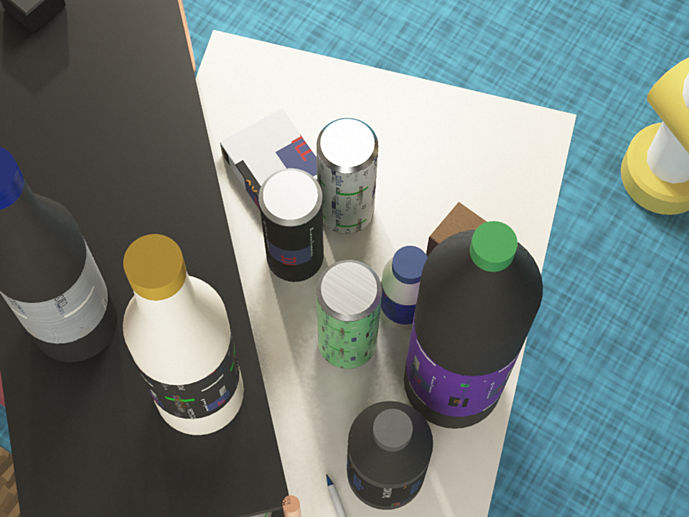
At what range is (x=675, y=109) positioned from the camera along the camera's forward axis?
40.87 inches

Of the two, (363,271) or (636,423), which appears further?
(636,423)

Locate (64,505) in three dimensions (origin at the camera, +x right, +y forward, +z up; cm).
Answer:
(-18.3, 80.5, -16.2)

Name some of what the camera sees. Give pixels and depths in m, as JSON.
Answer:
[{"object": "can", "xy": [292, 224], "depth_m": 1.011}]

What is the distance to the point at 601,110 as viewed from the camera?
1.205m

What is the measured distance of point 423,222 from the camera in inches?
45.54

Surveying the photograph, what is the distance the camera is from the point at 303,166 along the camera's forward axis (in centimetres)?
114.9

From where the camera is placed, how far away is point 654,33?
1.239 meters

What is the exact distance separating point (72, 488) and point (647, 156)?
62.2 centimetres

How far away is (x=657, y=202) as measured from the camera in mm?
1140

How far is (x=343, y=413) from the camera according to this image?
1.085 metres

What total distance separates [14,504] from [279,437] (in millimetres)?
906

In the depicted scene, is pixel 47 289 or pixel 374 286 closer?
pixel 47 289

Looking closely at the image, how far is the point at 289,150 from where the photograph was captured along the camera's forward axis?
1156 millimetres

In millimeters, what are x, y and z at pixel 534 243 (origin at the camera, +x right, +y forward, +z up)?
(177, 1149, 14)

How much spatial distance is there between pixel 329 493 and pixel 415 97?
400 mm

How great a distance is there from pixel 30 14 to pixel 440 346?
0.395m

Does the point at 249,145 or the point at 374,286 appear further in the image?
the point at 249,145
